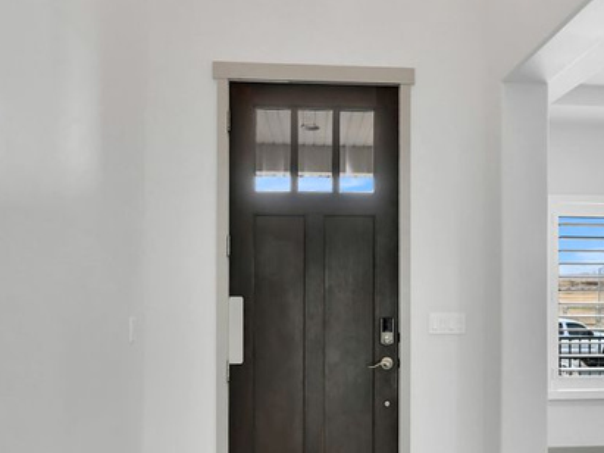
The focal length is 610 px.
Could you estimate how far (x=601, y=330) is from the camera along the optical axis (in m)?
4.61

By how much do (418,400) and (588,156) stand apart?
9.23ft

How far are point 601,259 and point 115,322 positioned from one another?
376 cm

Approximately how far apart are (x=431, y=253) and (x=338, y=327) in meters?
0.63

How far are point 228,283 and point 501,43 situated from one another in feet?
6.00

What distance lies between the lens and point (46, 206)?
6.60ft

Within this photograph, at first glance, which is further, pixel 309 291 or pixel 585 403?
pixel 585 403

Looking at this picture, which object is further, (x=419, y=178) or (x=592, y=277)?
(x=592, y=277)

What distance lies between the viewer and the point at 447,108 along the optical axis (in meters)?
3.26

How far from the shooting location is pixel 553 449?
14.9ft

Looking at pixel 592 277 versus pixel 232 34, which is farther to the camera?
pixel 592 277

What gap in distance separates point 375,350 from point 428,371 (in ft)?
0.99

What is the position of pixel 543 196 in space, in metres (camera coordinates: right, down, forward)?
(1.23, -0.14, 2.98)

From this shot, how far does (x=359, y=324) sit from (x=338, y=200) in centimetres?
67

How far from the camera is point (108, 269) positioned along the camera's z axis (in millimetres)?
2623

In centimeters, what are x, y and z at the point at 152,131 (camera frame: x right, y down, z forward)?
(-73, -46, 326)

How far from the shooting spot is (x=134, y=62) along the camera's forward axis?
10.1 ft

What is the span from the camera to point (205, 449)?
312 centimetres

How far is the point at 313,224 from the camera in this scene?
128 inches

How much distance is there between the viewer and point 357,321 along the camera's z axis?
10.5 ft

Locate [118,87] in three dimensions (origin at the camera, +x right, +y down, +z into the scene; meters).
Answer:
(-0.77, -0.58, 2.82)
